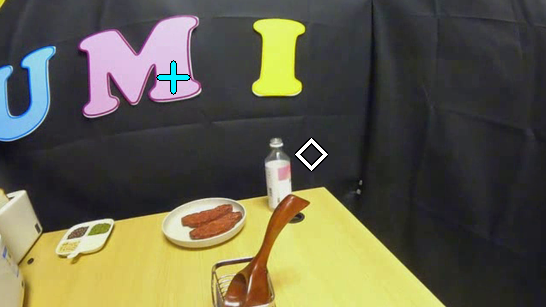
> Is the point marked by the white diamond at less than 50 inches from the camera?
Yep.
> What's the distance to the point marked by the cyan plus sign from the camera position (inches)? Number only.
29.4
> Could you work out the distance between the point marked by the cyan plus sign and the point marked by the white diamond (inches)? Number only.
21.2
